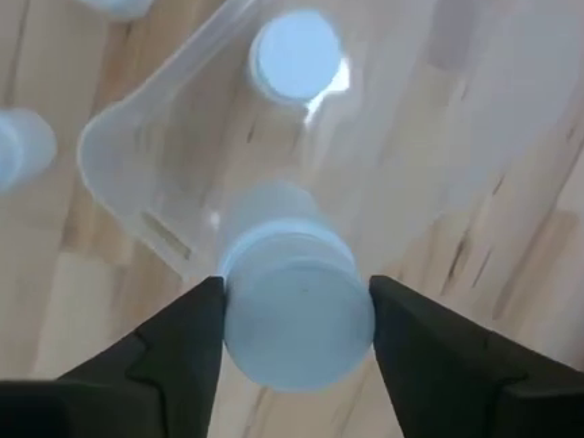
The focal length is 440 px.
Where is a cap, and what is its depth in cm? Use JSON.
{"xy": [295, 61], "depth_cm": 18.5}
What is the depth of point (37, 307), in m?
0.285
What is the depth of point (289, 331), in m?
0.101
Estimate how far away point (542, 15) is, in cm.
26.3
